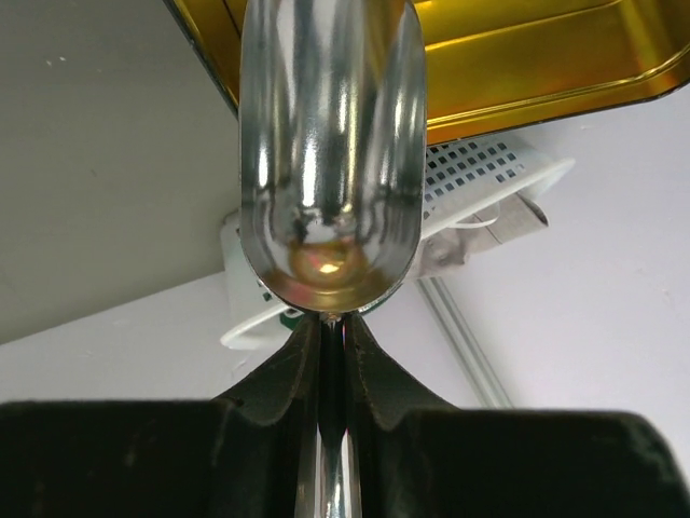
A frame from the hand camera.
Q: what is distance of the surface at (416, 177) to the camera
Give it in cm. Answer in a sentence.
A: Relative to the camera, the surface at (416, 177) sits at a depth of 11.3 centimetres.
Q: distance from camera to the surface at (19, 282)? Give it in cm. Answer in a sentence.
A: The image puts the surface at (19, 282) at a depth of 31.4 centimetres.
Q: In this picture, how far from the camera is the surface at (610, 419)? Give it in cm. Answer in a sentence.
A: The surface at (610, 419) has a depth from the camera of 3.4 centimetres.
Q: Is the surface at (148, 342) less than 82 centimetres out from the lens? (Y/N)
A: Y
